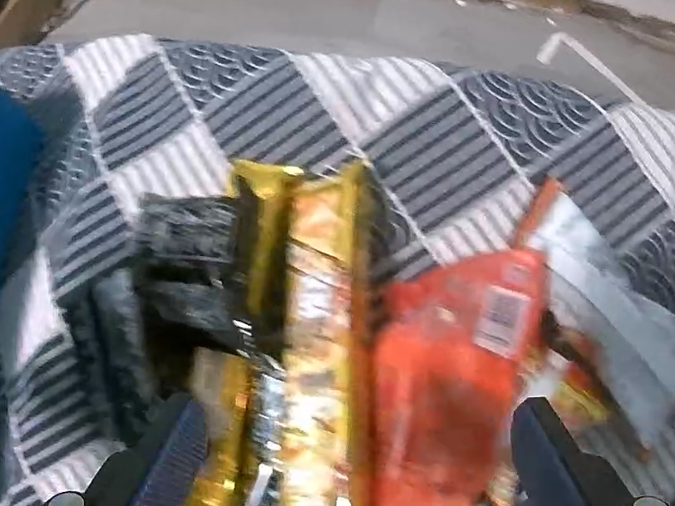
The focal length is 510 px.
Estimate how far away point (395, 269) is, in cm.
30.4
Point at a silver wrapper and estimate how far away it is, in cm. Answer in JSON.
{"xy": [618, 310], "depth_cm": 23.1}
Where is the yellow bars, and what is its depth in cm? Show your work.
Position in the image: (312, 368)
Edge pixels: (286, 374), (368, 375)
Apparent size = √((368 − 286)² + (375 − 374)²) = 82 px
Real size ≈ 4.0 cm
Depth = focal length × real size ÷ apparent size = 510 × 4.0 ÷ 82 = 24.9 cm
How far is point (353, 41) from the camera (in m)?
0.782
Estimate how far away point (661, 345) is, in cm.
22.7
